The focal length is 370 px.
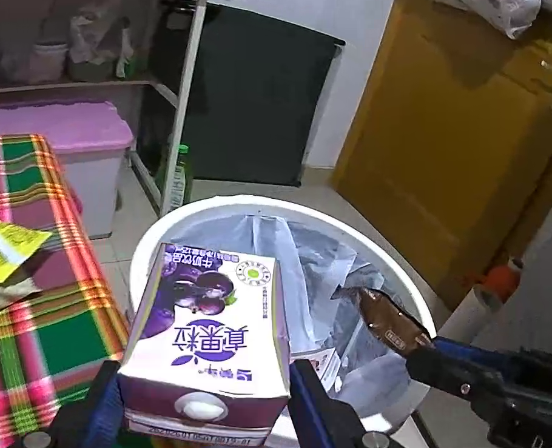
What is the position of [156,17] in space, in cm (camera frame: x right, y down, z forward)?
(-36.0, -71.1, 107.5)

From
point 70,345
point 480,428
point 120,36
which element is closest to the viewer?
point 70,345

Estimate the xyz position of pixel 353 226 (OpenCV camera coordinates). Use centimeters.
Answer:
(31.9, 0.5, 150.7)

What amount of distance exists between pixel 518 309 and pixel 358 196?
1.064 m

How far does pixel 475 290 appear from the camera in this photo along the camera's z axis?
944mm

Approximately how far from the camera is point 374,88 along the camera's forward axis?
1.485 metres

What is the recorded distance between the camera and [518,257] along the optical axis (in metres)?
1.031

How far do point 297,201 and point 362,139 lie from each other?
1.332 ft

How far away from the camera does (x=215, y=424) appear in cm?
10.3

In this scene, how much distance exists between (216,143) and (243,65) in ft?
1.026

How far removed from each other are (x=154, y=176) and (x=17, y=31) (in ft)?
2.295

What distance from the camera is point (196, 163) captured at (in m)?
1.372

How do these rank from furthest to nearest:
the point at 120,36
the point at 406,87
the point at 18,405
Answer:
1. the point at 406,87
2. the point at 120,36
3. the point at 18,405

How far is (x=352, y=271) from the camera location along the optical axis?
14.26 inches

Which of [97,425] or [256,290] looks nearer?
[97,425]

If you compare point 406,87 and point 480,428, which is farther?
point 406,87

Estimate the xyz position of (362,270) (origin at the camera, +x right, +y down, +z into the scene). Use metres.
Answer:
(0.085, 0.043, 0.357)

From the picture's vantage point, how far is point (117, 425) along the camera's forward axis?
0.290 feet

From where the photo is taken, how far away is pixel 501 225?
1088 millimetres

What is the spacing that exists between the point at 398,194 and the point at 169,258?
1.420 metres

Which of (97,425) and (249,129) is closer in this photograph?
(97,425)

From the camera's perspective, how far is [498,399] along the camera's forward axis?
0.421 ft

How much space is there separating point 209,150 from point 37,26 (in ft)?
2.532
